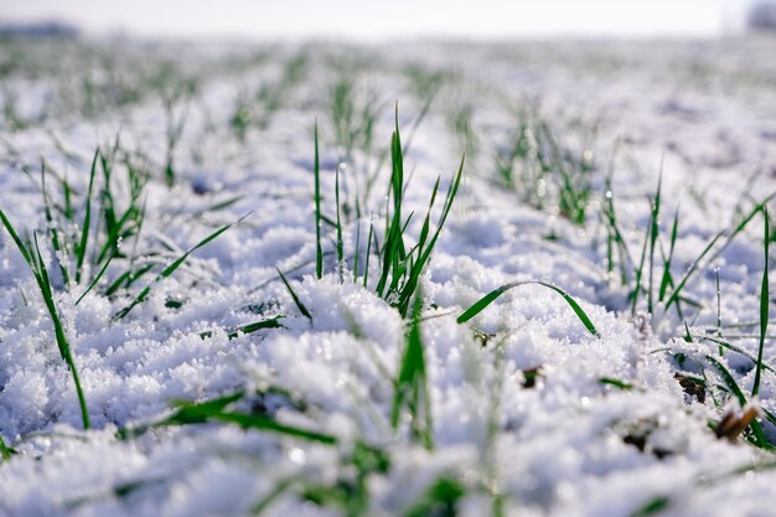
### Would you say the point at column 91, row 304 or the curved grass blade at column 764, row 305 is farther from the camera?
Farther: the point at column 91, row 304

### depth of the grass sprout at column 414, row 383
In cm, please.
Roughly 24.9 centimetres.

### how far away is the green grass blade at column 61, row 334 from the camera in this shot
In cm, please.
Roughly 29.3 centimetres from the viewpoint.

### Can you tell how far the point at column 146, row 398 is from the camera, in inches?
The point at column 146, row 398 sits about 11.1 inches away.

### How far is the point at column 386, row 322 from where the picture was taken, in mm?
Roughly 279 millimetres.

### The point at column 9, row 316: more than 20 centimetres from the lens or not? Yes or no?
Yes.

